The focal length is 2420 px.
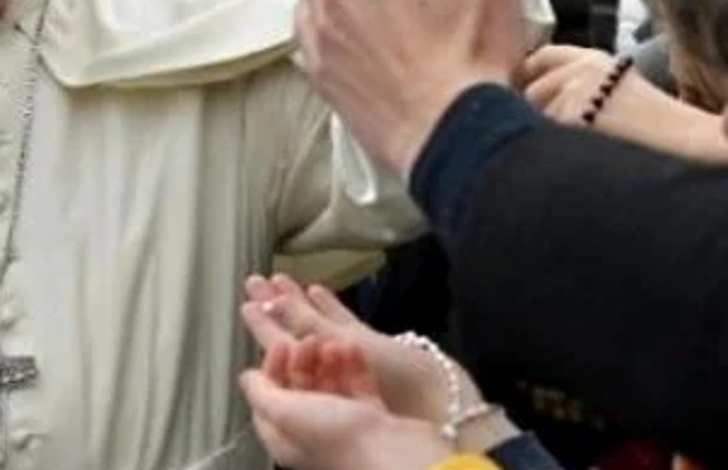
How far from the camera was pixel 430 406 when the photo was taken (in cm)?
156

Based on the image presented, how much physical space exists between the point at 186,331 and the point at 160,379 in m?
0.05

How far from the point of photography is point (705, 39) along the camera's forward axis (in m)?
1.29

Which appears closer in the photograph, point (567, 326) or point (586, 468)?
point (567, 326)

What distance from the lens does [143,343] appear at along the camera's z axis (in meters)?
2.09

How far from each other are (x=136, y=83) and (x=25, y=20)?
0.45ft

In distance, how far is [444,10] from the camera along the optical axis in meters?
1.22

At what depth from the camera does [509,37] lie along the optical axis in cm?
122

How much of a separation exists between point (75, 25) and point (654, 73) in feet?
1.84

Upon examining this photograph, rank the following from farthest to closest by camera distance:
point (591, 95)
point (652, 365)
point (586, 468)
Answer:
point (586, 468) > point (591, 95) > point (652, 365)

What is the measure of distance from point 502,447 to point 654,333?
421 mm

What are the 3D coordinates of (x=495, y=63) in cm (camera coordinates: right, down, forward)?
(7, -8, 120)

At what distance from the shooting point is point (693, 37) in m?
1.31

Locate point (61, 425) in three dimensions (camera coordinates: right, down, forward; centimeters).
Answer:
(-26, 16, 208)

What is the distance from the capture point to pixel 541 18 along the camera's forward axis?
6.61 ft

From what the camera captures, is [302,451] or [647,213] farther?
[302,451]

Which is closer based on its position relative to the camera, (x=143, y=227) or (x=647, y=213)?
(x=647, y=213)

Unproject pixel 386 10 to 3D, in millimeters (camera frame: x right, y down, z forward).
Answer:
(12, -114, 1230)

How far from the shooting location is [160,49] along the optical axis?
214 cm

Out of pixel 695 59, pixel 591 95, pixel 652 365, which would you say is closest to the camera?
pixel 652 365

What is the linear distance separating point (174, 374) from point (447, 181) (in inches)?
39.5

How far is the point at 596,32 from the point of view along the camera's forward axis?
453 centimetres

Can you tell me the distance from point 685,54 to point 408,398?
34cm
